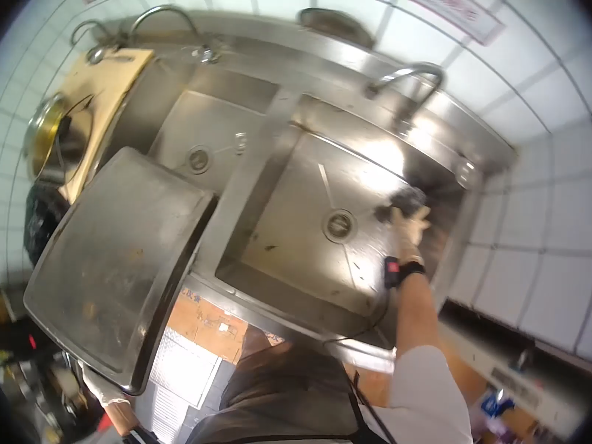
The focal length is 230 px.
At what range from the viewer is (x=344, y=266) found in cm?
73.7

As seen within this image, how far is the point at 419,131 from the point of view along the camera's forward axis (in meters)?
0.467

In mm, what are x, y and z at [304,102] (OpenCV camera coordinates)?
(19, -299, 514)

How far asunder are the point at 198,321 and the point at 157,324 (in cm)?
101.7

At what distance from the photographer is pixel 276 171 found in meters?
0.717

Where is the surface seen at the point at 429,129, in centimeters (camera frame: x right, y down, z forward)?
(32.7, -22.7, 45.4)

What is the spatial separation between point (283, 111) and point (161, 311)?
0.553 meters

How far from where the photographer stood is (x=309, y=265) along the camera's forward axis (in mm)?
748

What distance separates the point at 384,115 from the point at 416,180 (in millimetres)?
318

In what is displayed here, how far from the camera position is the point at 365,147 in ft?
2.285

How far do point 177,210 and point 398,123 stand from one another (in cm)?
57.4

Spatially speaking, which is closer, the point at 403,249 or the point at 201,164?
the point at 403,249

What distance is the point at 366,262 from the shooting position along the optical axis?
73.2cm

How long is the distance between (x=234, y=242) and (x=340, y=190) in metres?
0.388

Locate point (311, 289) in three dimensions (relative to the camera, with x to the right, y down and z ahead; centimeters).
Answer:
(5.2, 22.6, 73.9)

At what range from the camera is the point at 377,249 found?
73.6 cm

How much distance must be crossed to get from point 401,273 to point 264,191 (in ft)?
1.568

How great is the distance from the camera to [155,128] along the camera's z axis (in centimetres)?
74.6

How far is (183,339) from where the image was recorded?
1230 mm
